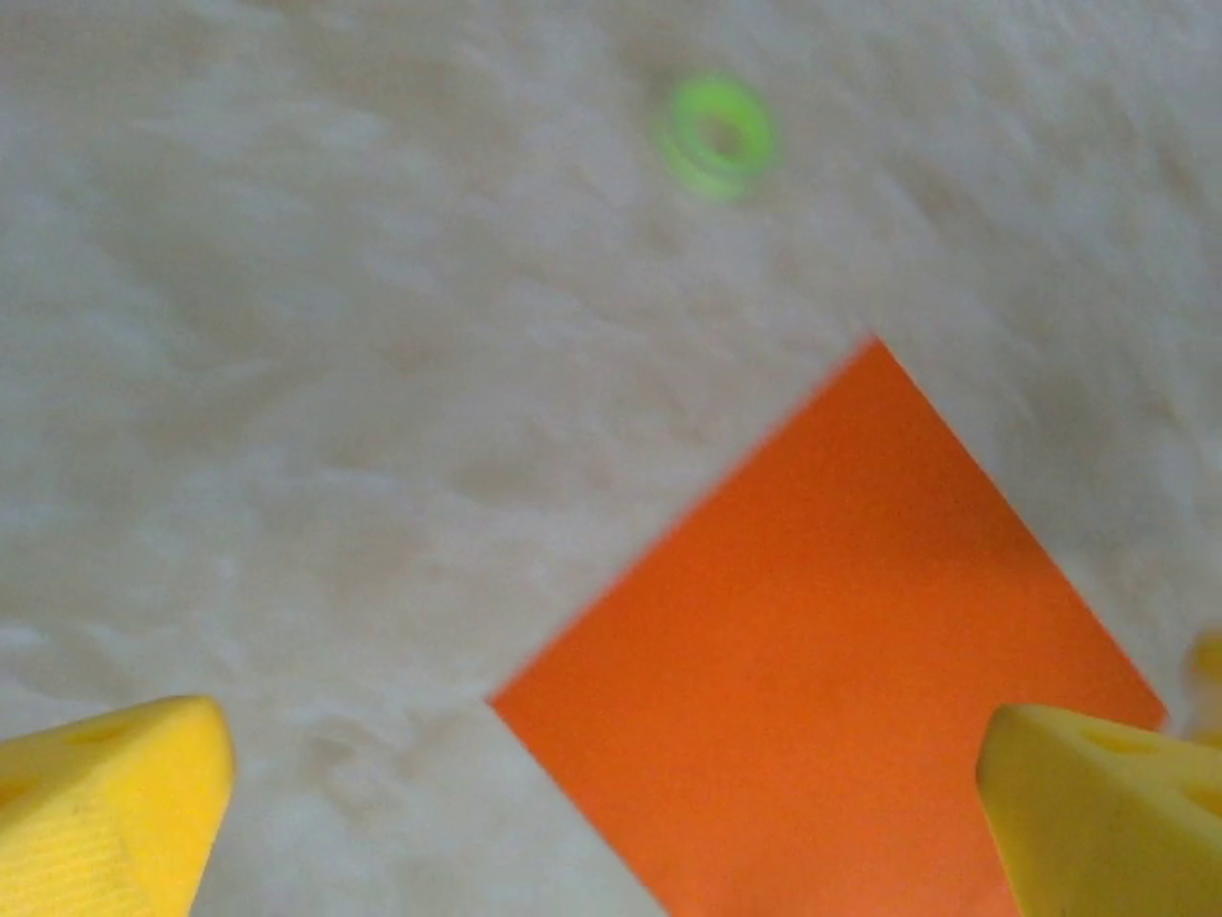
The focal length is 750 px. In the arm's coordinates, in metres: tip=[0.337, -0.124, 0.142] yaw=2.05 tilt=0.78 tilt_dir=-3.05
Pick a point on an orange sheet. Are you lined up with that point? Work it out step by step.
Orange sheet: pixel (760, 717)
Spot straight below the gripper: (439, 694)
Gap right in the picture: about 0.103 m
Gap up in the picture: about -0.007 m
Picture right, in the arm's axes = (cos(yaw), sin(yaw)) = (cos(2.05), sin(2.05)) = (-0.461, 0.887)
Picture up, in the arm's axes = (-sin(yaw), cos(yaw)) = (-0.887, -0.461)
Move = gap right * picture right + gap up * picture up = 0.103 * (-0.461, 0.887) + (-0.007) * (-0.887, -0.461) = (-0.041, 0.095) m
New position = tip + move = (0.337, -0.124) + (-0.041, 0.095) = (0.296, -0.029) m
Length of the move = sqrt((-0.041)^2 + 0.095^2) = 0.103 m
Lined up (within 0.02 m)? 0.103 >= 0.02, so no
